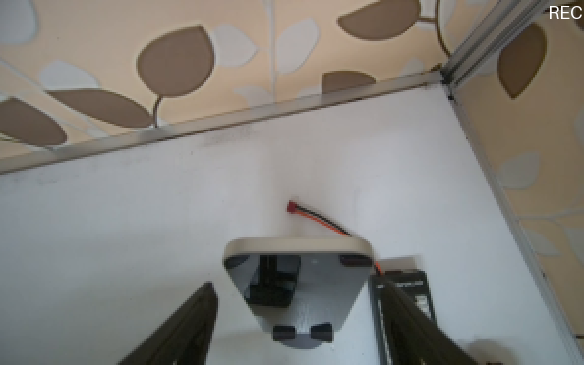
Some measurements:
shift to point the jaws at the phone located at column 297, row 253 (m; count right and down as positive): [0.000, -0.021]
